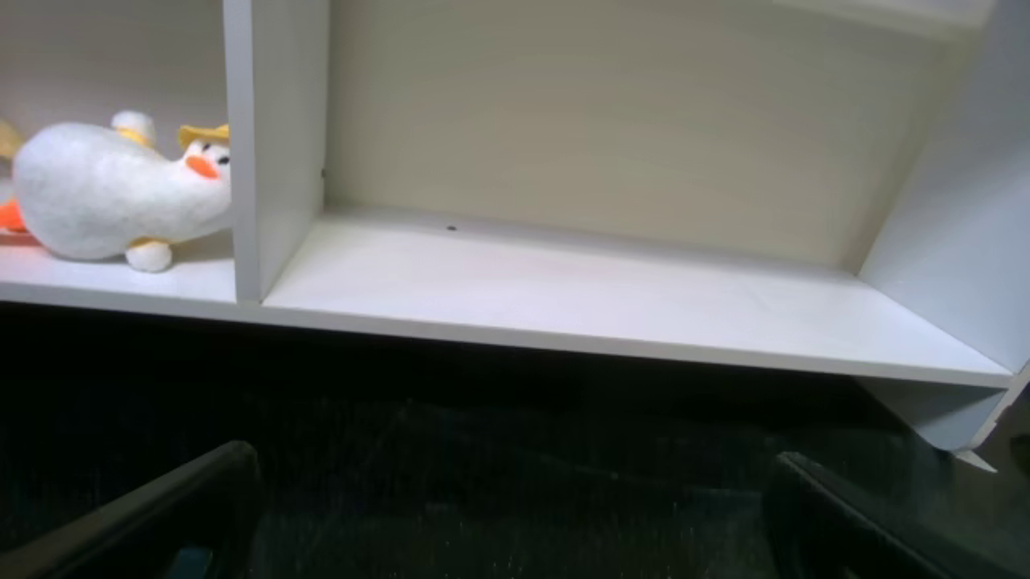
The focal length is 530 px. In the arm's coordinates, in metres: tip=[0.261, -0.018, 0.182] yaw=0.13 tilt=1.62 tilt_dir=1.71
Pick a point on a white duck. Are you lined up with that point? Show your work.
White duck: at (113, 201)
Spot straight below the gripper: below the image
Offset right in the image ≈ -0.224 m
Offset up in the image ≈ 0.205 m
Image right, in the arm's axes = (cos(yaw), sin(yaw)) = (cos(0.13), sin(0.13)) = (0.992, 0.130)
Image up, in the arm's axes = (-sin(yaw), cos(yaw)) = (-0.130, 0.992)
Move = offset right * image right + offset up * image up = -0.224 * (0.992, 0.130) + 0.205 * (-0.130, 0.992) = (-0.249, 0.174) m
Goal = tip + move = (0.261, -0.018) + (-0.249, 0.174) = (0.012, 0.156) m
Distance to move = sqrt((-0.249)^2 + 0.174^2) = 0.304 m
Lined up (within 0.02 m)? 0.304 >= 0.02, so no
